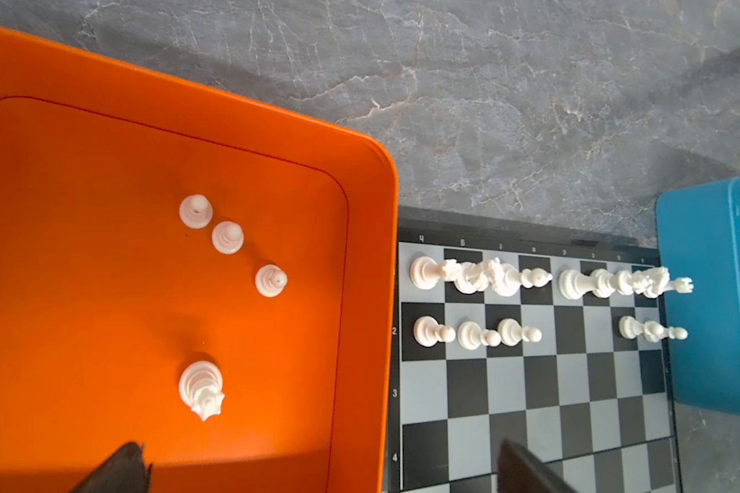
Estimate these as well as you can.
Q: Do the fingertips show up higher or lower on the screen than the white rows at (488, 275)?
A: Lower.
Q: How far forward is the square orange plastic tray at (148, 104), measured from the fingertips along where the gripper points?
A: Approximately 11.3cm.
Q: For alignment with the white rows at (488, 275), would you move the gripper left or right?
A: Right.
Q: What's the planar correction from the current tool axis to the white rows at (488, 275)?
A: 9.5cm to the right, 2.3cm down.
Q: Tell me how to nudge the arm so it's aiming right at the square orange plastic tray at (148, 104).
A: 7.4cm to the left, 6.5cm up.
